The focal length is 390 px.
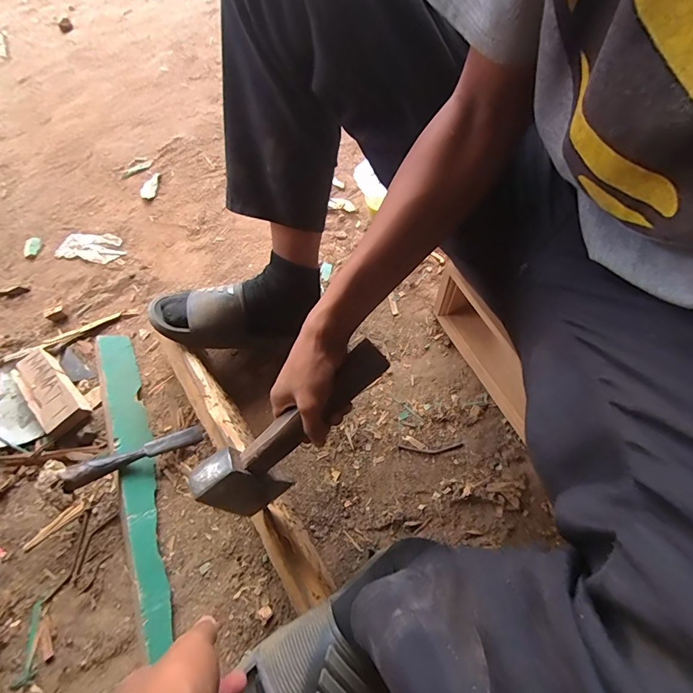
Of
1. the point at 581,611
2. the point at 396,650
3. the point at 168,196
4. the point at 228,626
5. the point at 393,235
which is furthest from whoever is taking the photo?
the point at 168,196

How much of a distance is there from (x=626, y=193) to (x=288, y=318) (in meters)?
0.454

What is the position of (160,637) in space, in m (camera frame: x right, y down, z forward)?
(-0.226, 0.353, 0.472)

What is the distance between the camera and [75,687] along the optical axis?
482mm

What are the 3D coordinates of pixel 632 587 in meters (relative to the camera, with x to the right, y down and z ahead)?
(0.088, 0.074, 0.120)

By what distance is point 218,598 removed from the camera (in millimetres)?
506

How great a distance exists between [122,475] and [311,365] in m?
0.381

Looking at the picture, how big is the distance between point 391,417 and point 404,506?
12.7 centimetres

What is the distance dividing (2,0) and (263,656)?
5.544 ft

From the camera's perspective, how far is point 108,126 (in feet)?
2.847

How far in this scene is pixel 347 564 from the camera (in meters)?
0.516

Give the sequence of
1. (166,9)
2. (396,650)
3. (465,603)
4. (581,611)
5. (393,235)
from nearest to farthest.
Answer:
(581,611) → (465,603) → (396,650) → (393,235) → (166,9)

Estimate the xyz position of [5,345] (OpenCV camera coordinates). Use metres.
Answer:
(-0.590, -0.003, 0.673)

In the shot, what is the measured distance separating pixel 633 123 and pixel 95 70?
47.09 inches

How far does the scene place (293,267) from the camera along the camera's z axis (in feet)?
1.897

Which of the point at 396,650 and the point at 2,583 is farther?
the point at 2,583

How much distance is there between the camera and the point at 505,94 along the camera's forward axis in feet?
0.965

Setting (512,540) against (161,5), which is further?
(161,5)

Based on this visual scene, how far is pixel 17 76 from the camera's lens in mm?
945

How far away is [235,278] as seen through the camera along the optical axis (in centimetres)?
71.2

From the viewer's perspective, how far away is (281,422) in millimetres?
390

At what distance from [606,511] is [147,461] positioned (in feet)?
1.928

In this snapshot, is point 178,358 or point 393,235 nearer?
point 393,235
